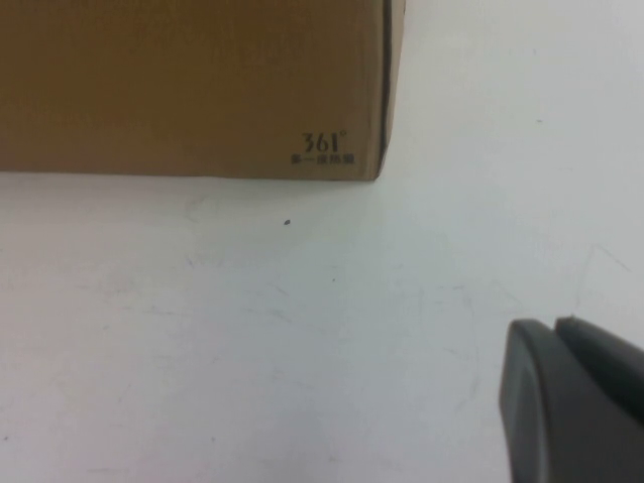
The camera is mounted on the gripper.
**What's nearer the camera in this picture, point (138, 135) or point (545, 360)?**
Point (545, 360).

**Out of point (154, 175) and point (489, 312), which one is the farther away?**
Point (154, 175).

**Please tell me the depth of point (505, 215) as seen from the camera.**
~0.303 meters.

**Estimate the distance from the camera to point (517, 283).**
~0.268 meters.

